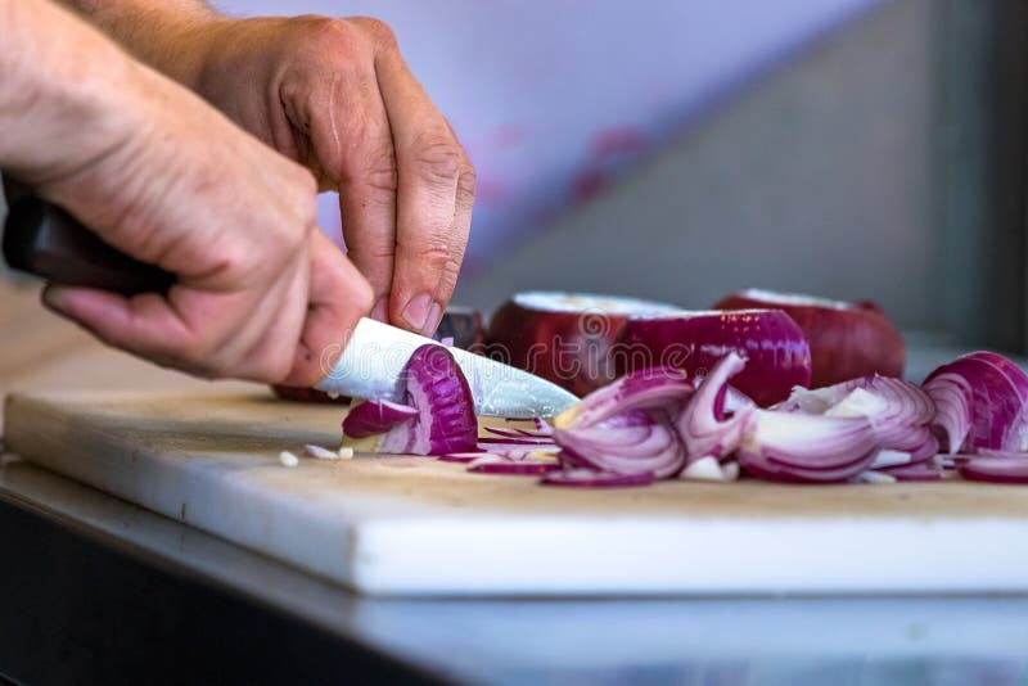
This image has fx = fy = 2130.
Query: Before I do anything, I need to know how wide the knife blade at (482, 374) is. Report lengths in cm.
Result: 2.3 centimeters.
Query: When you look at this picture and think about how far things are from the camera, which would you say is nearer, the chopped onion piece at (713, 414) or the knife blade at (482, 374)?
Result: The chopped onion piece.
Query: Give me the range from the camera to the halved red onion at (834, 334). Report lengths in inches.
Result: 35.1 inches.
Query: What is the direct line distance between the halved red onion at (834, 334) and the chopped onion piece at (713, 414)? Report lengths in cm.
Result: 24.5 centimeters.
